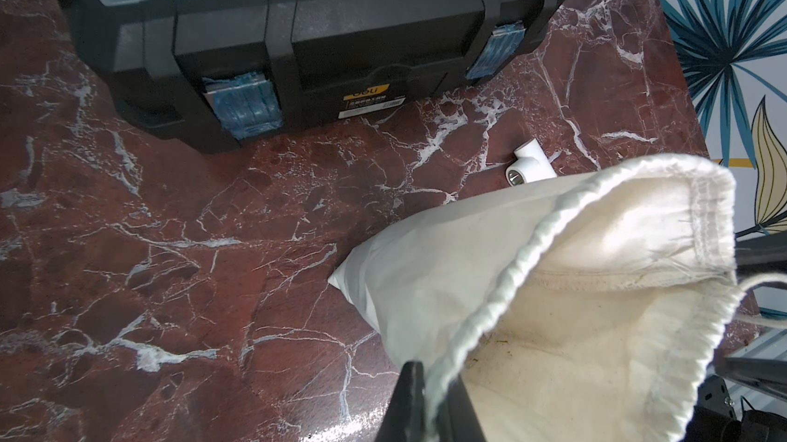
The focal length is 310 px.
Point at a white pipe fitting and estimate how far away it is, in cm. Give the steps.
Location: (531, 169)
Endpoints: (507, 178), (546, 156)
Apparent span = sqrt((546 - 507)^2 + (178 - 156)^2) = 45 px
Real span ≈ 6.0 cm
Distance = focal length * real span / apparent span = 310 * 6.0 / 45 = 41.3 cm
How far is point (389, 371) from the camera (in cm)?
35.9
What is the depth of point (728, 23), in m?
0.587
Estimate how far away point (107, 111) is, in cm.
31.9
